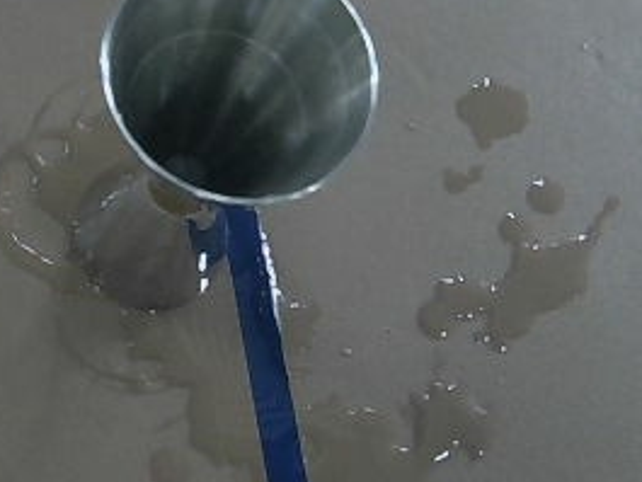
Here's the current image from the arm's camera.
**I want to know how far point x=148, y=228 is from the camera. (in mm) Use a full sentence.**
From the lens, point x=148, y=228 is about 287 mm away.

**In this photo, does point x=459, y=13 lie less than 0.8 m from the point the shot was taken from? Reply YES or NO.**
YES.

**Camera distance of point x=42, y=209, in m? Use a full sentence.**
The estimated depth of point x=42, y=209 from the camera is 0.290 m.

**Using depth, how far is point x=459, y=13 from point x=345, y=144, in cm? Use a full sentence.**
The real-world distance between point x=459, y=13 and point x=345, y=144 is approximately 15.5 cm.

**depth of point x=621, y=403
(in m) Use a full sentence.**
In camera coordinates, point x=621, y=403 has a depth of 0.325 m.

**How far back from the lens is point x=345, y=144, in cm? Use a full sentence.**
The range from the camera to point x=345, y=144 is 19.7 cm.

